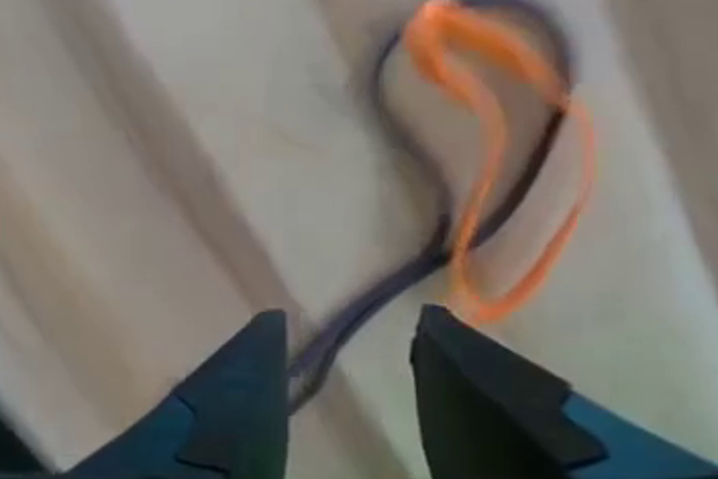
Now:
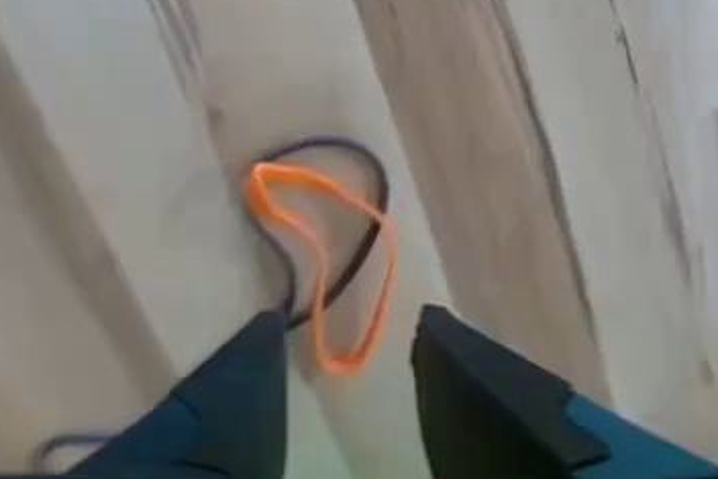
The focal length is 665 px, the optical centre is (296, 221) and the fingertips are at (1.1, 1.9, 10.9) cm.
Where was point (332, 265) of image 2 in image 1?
[499, 177]
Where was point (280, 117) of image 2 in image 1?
out of view
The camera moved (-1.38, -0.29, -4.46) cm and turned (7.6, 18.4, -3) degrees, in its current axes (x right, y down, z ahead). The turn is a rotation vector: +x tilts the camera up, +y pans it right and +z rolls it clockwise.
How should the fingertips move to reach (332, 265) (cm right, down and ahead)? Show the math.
Same point in image 1: (499, 177)
Lens distortion: small
Corrected for the turn = (499, 177) rotated by (-7.6, -18.4, 3) degrees = (279, 271)
Shift in x = 279 - 332 = -53 px
Pixels from centre = 279 - 296 = -17 px
Depth = (focal length * move right - pixels from centre * move ahead) / shift = (665 * (-1.38) - (-17) * (-4.46)) / (-53) = (-917.7 - 75.82) / (-53) = -993.52 / (-53) = 18.7 cm
Right of the camera = (x - centre x) * depth / focal length = (332 - 296) * 18.7 / 665 = 1.0 cm
Down from the camera = (y - centre y) * depth / focal length = (265 - 221) * 18.7 / 665 = 1.2 cm
From the fingertips = (right, down, depth) - fingertips = (1.0, 1.2, 18.7) - (1.1, 1.9, 10.9) = (-0.1, -0.7, 7.8) cm
Is that point where the fingertips would close? no
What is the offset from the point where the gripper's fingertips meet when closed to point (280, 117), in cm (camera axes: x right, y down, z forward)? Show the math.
Same point in image 1: out of view, so can't triangulate
Depth by eye: about 18.3 cm
Right of the camera = (x - centre x) * depth / focal length = (280 - 296) * 18.3 / 665 = -0.4 cm
Down from the camera = (y - centre y) * depth / focal length = (117 - 221) * 18.3 / 665 = -2.9 cm
From the fingertips = (right, down, depth) - fingertips = (-0.4, -2.9, 18.3) - (1.1, 1.9, 10.9) = (-1.5, -4.8, 7.4) cm
Is that point where the fingertips would close? no
